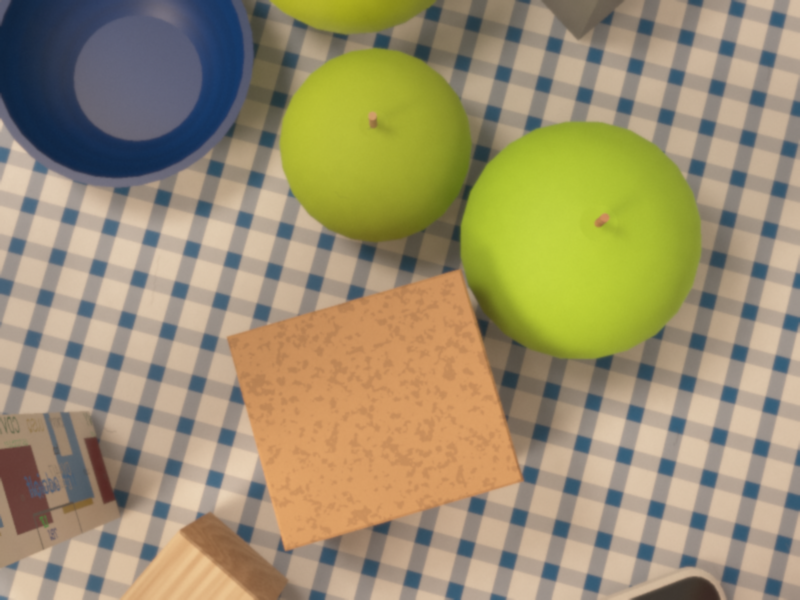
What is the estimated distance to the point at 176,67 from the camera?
38.9cm

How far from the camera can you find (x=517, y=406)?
0.382m

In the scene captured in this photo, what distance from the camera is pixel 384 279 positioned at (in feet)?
1.265

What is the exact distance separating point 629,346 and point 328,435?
9.9 cm

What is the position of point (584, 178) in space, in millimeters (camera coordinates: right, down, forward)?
(54, -36, 319)

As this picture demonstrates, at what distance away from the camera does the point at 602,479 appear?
0.379m

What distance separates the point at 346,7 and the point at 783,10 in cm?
16.5

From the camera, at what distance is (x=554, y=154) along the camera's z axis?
0.325 m

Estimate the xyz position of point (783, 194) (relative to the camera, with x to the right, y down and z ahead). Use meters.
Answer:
(0.137, -0.038, 0.388)

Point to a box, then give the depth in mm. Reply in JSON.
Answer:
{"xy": [374, 409], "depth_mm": 315}

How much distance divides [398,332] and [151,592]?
0.107 m

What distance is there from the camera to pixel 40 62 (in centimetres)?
38.1

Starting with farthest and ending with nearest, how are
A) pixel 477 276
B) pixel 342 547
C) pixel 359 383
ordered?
pixel 342 547 → pixel 477 276 → pixel 359 383

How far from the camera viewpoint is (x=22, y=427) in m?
0.311

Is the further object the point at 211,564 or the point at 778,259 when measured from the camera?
the point at 778,259

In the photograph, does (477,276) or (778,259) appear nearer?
(477,276)

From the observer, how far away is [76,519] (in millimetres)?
331

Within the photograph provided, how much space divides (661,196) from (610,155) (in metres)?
0.019
